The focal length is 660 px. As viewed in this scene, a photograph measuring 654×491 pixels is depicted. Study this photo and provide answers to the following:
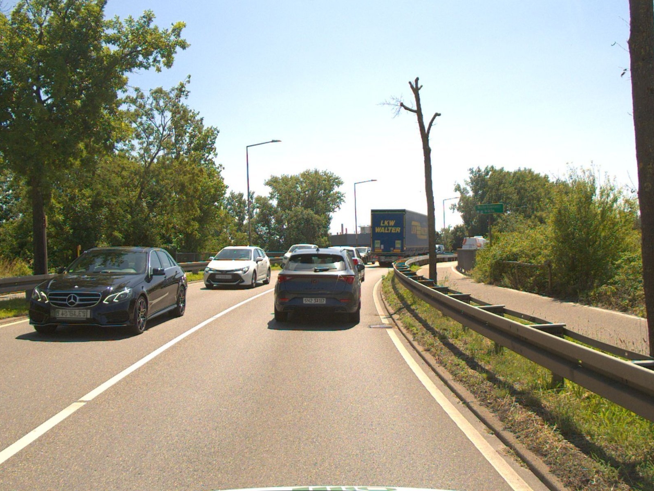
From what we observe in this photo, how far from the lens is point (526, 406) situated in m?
5.79

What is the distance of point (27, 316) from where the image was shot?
13.5 m

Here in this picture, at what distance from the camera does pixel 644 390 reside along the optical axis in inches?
166

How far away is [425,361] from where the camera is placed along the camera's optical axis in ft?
28.4

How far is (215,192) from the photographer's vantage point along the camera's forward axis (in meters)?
39.2

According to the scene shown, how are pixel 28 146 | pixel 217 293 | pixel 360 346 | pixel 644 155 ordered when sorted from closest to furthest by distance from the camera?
1. pixel 644 155
2. pixel 360 346
3. pixel 28 146
4. pixel 217 293

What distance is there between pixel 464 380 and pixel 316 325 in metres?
5.61

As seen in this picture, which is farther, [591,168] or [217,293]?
[217,293]

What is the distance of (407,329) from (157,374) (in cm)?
509

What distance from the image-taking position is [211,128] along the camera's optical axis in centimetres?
4077

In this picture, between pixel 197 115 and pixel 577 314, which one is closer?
pixel 577 314

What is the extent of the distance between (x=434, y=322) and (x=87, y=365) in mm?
5742

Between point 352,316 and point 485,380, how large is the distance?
616cm

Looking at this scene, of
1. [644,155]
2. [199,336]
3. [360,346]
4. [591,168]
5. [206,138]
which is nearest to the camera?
[644,155]

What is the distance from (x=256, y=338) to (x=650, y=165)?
6928 millimetres

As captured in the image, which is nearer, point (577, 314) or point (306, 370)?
point (306, 370)

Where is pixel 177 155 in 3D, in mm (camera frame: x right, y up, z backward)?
(-9106, 5188, -39853)

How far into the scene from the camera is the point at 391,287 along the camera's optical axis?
822 inches

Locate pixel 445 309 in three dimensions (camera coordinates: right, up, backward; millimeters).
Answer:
(1844, -954, -10310)

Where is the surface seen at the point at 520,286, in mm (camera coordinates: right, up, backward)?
(5355, -1072, -18424)

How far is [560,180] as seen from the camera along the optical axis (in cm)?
1630

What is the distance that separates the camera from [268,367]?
8.39 metres

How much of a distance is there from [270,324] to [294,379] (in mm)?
5347
